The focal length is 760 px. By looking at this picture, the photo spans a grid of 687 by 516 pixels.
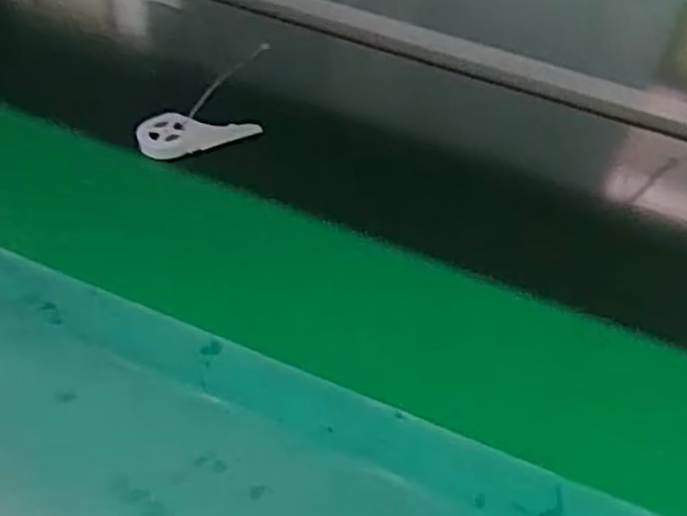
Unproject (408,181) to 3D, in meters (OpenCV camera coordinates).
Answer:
(0.113, -0.132, 1.318)

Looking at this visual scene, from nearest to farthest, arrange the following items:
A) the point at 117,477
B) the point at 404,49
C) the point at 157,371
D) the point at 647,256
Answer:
the point at 117,477, the point at 157,371, the point at 404,49, the point at 647,256

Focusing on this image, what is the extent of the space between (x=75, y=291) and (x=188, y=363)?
9.2 cm

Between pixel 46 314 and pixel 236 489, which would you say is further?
pixel 46 314

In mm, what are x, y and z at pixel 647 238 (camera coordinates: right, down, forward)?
(496, -32, 1235)

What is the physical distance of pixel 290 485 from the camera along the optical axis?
1.284ft

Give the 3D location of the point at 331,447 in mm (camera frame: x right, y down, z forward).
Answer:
(-6, 102, 409)

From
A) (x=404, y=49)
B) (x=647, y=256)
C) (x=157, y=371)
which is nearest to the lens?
(x=157, y=371)

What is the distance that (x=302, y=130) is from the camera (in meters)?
1.29

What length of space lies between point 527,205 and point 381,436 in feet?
3.06

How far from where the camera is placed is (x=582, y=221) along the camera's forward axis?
4.184 feet

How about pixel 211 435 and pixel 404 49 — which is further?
pixel 404 49

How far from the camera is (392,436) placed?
1.353ft

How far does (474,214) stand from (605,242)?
221mm

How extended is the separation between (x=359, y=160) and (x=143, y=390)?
3.007ft

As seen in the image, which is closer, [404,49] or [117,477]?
[117,477]

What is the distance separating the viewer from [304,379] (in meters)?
0.44

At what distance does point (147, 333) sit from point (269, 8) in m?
0.46

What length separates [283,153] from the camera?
1.28 metres

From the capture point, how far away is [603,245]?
126.3 centimetres

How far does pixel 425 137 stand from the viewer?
50.41 inches

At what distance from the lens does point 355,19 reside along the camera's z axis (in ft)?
2.52

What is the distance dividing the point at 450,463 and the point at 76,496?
191 mm
